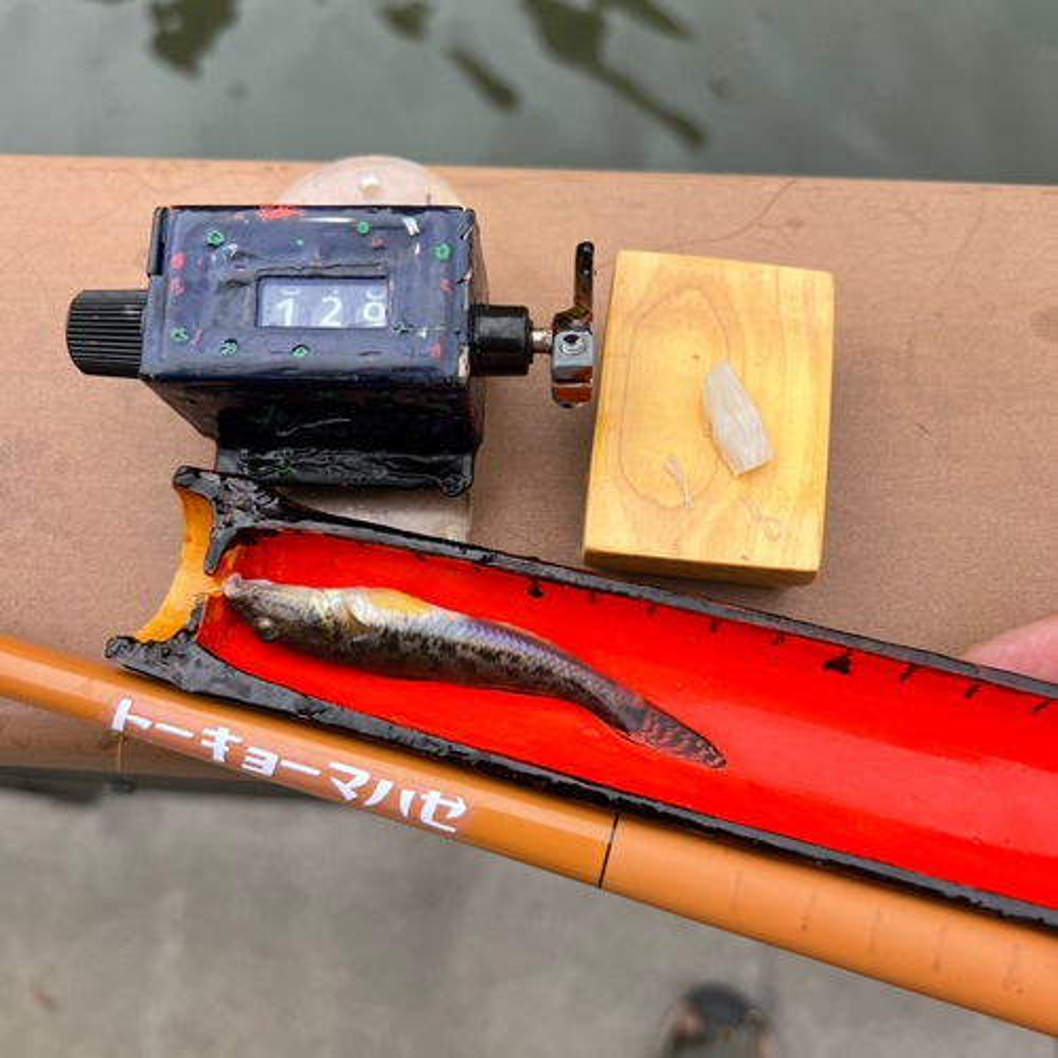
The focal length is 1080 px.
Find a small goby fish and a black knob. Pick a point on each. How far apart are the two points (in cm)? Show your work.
Small goby fish: at (449, 654), depth ≈ 17.6 cm
Black knob: at (106, 331), depth ≈ 16.6 cm
Gap across the image ≈ 7.3 cm
Depth gap = 17.6 - 16.6 = 1.0 cm
Total distance = sqrt(gap across the image^2 + depth gap^2) = sqrt(7.3^2 + 1.0^2) = 7.4 cm
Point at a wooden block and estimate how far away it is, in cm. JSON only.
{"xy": [669, 422], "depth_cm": 17.7}
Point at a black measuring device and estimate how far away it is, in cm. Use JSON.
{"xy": [329, 337], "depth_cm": 16.1}
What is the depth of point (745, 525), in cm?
17.3
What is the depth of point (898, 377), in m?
0.204
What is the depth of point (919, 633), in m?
0.194
